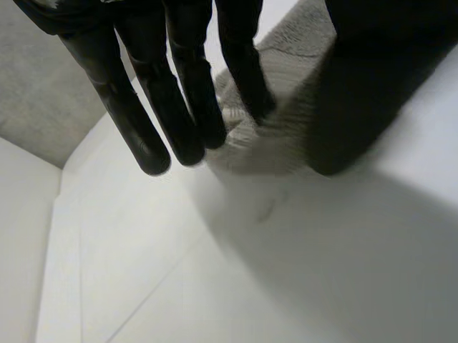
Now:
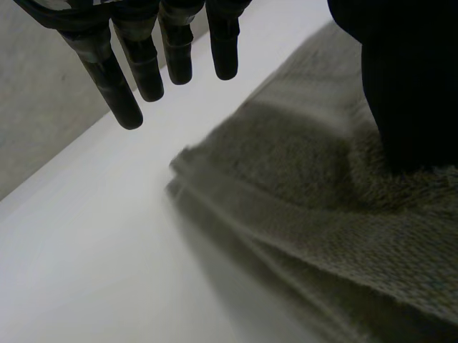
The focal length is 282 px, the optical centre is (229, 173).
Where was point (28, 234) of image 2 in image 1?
hidden
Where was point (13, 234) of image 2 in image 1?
hidden
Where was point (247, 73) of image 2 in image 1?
out of view
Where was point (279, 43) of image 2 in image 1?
out of view
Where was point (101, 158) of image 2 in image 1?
hidden
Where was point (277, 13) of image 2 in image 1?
out of view
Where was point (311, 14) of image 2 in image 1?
out of view
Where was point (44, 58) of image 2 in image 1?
out of view
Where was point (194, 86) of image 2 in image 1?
out of view
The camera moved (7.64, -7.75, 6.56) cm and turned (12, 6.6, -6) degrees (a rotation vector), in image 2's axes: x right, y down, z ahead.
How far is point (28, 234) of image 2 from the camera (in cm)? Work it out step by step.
Same point in image 1: hidden, so can't triangulate
Depth by eye ~ 33.7 cm
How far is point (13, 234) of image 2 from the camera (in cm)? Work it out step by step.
Same point in image 1: hidden, so can't triangulate
Depth by eye ~ 36.7 cm
